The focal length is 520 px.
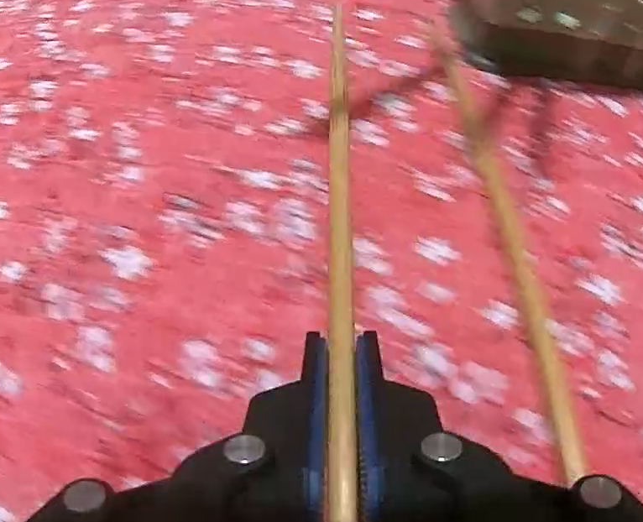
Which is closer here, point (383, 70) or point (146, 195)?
point (146, 195)

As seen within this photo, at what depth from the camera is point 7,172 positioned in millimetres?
158

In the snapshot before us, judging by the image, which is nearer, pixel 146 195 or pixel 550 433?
pixel 550 433

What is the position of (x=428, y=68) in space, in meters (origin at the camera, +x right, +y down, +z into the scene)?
(0.045, -0.082, 0.205)

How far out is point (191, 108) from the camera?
18.1 centimetres

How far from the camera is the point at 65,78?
18.7 centimetres

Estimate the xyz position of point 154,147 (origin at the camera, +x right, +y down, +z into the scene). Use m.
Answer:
(-0.058, -0.039, 0.169)

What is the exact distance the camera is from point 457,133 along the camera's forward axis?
184mm

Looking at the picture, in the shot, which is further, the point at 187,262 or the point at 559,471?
the point at 187,262

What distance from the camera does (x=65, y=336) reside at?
12.9cm

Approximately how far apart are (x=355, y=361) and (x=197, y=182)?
0.275 feet

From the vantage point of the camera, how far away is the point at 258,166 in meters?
0.168

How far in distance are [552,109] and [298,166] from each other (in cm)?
11.5

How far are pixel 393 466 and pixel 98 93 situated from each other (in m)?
0.175

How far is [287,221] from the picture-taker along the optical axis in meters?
0.156

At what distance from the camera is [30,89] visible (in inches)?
7.19

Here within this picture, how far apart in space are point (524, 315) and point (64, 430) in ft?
0.430
